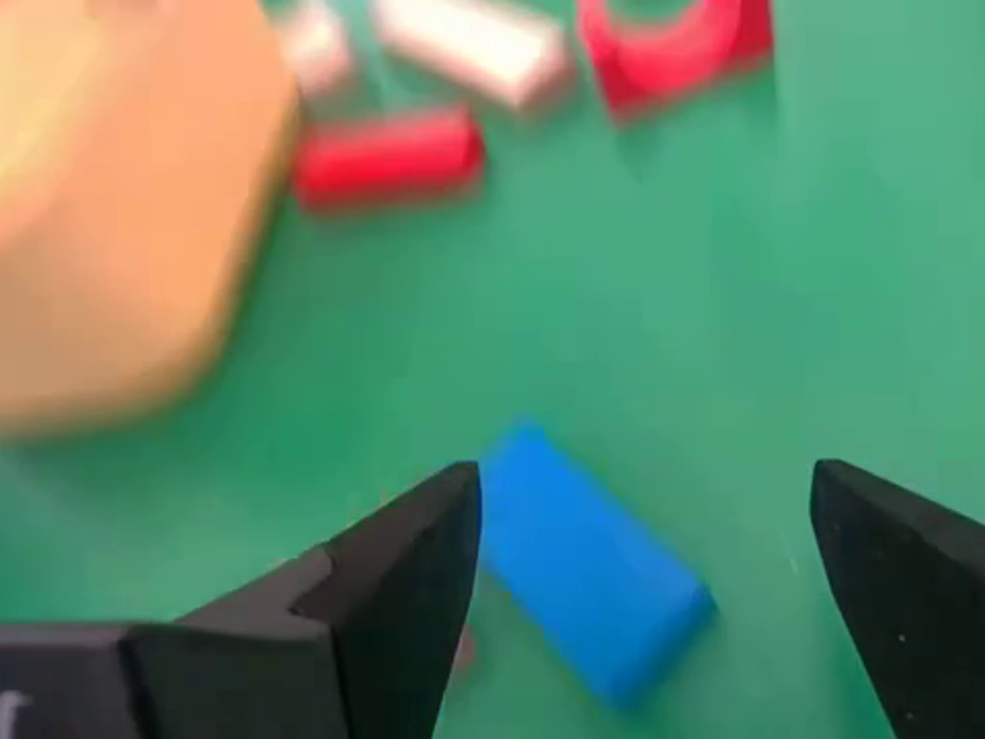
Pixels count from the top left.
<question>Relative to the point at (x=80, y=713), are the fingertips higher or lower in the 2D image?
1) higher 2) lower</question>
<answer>1</answer>
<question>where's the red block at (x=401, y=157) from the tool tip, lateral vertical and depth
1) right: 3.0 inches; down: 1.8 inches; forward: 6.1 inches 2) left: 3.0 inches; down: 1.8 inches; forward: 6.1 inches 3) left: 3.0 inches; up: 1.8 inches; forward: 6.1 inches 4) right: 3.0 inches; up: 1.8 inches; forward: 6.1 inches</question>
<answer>3</answer>
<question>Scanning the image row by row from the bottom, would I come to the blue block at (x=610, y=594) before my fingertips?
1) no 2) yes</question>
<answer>2</answer>
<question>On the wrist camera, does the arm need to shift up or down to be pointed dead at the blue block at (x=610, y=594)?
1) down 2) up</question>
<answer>1</answer>
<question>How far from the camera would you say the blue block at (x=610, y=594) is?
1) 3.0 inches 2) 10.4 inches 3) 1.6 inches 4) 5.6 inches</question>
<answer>4</answer>
